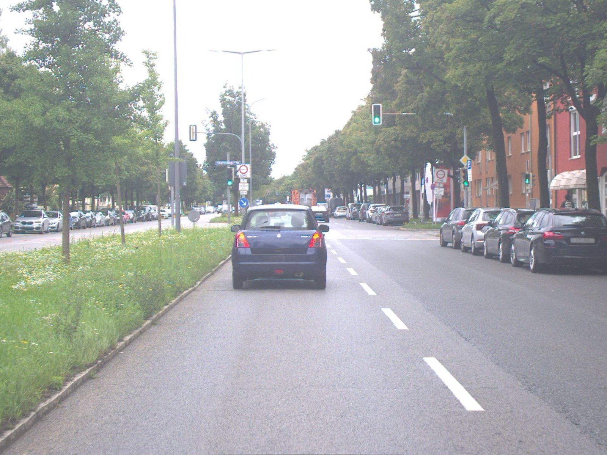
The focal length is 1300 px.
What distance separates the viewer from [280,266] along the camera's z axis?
21.9m

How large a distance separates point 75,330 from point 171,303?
445 cm

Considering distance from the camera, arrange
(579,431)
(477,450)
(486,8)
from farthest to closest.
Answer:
(486,8) → (579,431) → (477,450)

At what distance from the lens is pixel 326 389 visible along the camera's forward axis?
10840 mm

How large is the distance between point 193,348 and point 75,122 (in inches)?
377

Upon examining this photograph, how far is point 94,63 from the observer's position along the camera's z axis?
23.1 m

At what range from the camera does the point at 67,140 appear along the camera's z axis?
2351 cm

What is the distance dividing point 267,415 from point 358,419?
69cm

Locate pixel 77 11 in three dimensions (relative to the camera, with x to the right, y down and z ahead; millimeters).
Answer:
(-4034, -3835, 23200)

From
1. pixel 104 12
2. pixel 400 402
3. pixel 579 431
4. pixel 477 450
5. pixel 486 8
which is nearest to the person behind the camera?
pixel 477 450

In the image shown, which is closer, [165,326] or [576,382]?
[576,382]

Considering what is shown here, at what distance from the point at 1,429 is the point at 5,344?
2.21 m

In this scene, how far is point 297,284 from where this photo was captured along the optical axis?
71.8 feet

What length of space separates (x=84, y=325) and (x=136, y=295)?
496 cm

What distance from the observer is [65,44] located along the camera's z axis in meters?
23.5

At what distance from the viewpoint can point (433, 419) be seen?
30.7 feet

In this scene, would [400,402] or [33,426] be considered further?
[400,402]

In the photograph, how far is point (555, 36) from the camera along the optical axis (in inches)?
1300

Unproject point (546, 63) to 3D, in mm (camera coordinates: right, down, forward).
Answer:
(6786, -4563, 36307)

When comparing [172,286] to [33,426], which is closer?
[33,426]

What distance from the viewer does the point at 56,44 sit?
23536mm

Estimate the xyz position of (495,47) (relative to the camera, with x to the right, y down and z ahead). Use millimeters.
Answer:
(5348, -4994, 36244)

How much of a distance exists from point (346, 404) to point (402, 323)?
6720 mm
